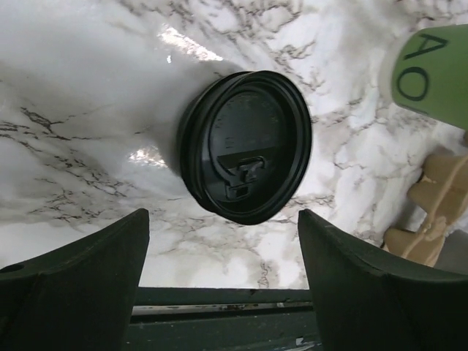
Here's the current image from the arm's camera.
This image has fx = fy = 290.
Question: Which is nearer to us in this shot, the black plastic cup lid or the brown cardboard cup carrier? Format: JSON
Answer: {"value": "black plastic cup lid"}

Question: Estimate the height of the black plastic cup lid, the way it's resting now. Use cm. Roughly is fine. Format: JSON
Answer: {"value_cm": 4}

